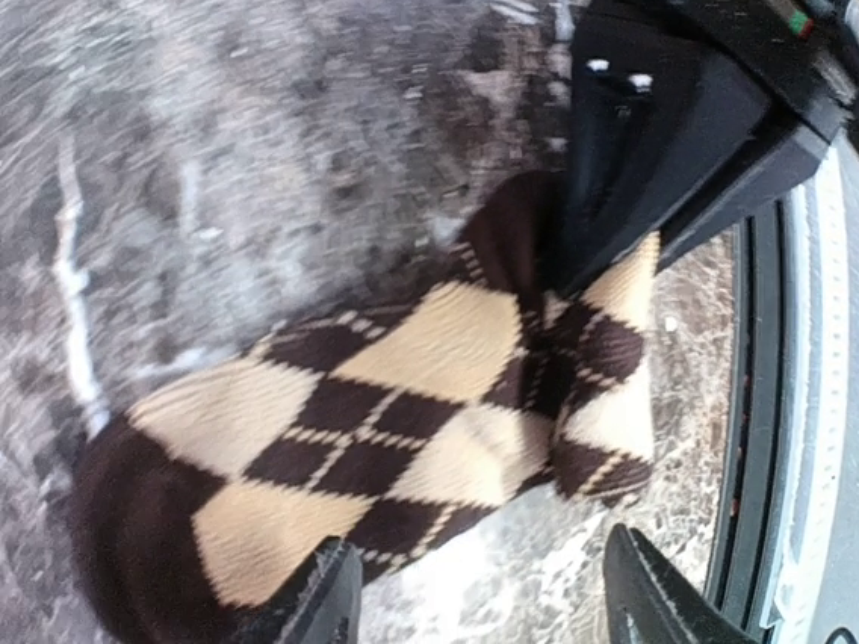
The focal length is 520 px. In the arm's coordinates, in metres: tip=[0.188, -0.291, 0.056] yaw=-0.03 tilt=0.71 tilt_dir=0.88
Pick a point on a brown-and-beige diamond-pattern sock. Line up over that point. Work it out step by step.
Brown-and-beige diamond-pattern sock: at (378, 428)
Where the gripper would land: (413, 508)
Offset right in the picture ≈ -0.009 m
Offset up in the picture ≈ 0.023 m
Picture right, in the arm's axes = (cos(yaw), sin(yaw)) = (cos(-0.03), sin(-0.03)) = (1.000, -0.030)
Picture up, in the arm's axes = (-sin(yaw), cos(yaw)) = (0.030, 1.000)
Move = offset right · picture right + offset up · picture up = -0.009 · (1.000, -0.030) + 0.023 · (0.030, 1.000) = (-0.008, 0.023) m
Target = tip + move = (0.188, -0.291) + (-0.008, 0.023) = (0.180, -0.268) m
Length of the move = √((-0.008)² + 0.023²) = 0.024 m
Lined up before moving (within 0.02 m)? 0.024 ≥ 0.02, so no
